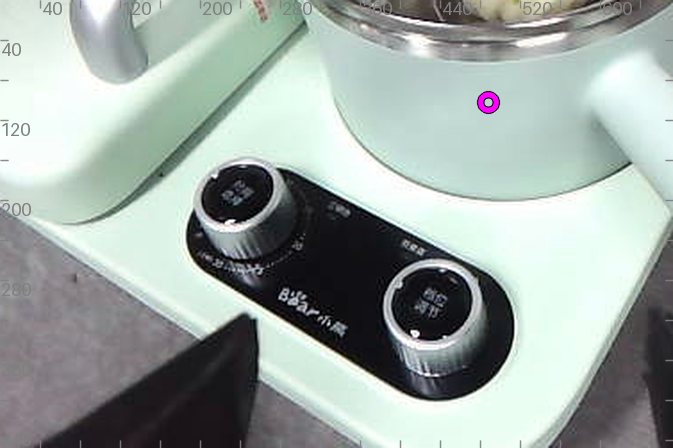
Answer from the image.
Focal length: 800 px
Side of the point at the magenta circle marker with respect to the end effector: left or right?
right

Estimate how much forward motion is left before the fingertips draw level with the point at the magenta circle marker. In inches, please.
That'd be 5.6 in.

